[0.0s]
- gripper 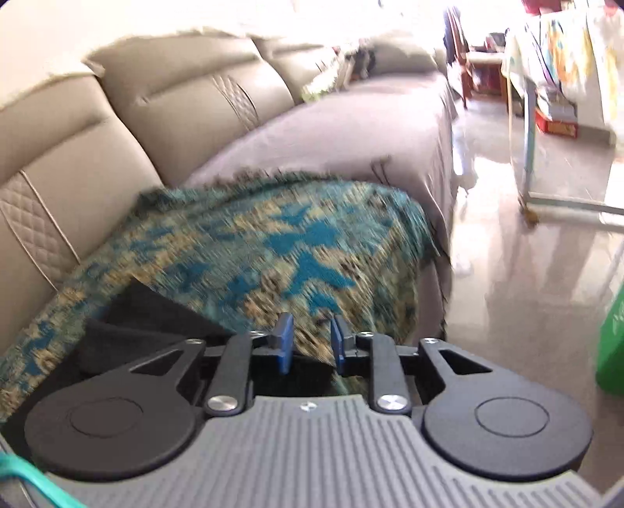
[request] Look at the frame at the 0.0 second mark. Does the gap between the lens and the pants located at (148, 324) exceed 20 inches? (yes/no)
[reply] No.
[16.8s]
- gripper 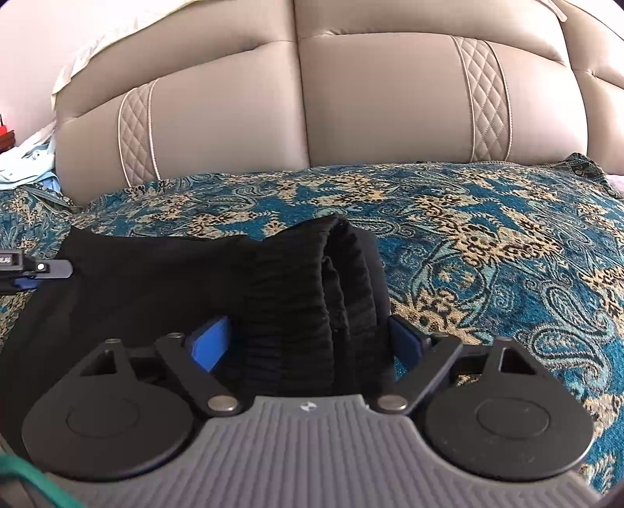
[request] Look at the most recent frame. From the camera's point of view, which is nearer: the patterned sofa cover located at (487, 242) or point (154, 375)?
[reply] Point (154, 375).
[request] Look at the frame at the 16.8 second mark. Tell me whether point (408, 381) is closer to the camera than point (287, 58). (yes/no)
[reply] Yes.
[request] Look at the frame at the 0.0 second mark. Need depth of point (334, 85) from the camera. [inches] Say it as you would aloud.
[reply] Forty-three inches.
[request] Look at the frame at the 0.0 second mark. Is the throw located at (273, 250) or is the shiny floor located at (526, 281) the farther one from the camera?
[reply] The shiny floor.
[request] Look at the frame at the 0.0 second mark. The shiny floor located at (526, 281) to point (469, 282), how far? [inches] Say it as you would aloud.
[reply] Seven inches.
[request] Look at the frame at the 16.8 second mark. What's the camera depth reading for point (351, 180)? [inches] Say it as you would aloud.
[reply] Fourteen inches.
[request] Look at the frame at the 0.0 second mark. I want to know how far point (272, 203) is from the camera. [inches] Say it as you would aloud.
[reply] Fifteen inches.
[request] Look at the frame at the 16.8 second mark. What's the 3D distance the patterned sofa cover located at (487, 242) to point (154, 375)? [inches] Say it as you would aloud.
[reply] Nine inches.
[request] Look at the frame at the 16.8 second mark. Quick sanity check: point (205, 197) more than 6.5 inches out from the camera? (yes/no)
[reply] Yes.
